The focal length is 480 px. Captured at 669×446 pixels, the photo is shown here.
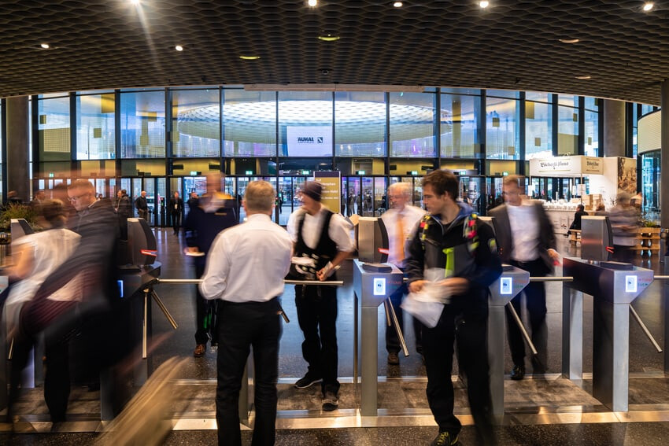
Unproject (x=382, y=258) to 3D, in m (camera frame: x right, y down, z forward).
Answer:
(0.46, 0.34, 4.60)

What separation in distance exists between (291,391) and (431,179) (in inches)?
84.8

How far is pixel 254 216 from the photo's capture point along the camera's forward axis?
8.52ft

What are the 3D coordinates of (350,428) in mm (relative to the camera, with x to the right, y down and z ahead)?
(110, 1400, 3260)

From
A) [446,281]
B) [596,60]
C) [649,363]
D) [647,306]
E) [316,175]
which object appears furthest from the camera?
[316,175]

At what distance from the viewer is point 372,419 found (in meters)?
3.35

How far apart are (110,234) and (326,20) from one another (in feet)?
19.0

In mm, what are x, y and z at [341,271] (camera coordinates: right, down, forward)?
(159, 1036, 10156)

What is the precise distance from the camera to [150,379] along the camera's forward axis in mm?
884

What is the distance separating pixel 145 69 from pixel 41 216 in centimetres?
791

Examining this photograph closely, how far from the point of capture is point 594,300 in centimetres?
366

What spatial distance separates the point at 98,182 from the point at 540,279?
19158 millimetres

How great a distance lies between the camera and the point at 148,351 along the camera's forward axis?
401 cm

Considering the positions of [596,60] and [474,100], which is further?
[474,100]

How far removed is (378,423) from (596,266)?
1.99 meters

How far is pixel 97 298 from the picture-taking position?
272cm

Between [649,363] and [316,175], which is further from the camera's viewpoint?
[316,175]

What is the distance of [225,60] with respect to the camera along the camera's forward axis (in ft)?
31.0

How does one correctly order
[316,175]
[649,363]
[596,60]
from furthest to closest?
[316,175]
[596,60]
[649,363]

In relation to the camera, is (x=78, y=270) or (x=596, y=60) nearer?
(x=78, y=270)

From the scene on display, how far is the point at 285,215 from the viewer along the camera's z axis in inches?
795

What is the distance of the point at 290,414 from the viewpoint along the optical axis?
3424 mm

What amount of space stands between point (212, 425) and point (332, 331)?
1.06 metres
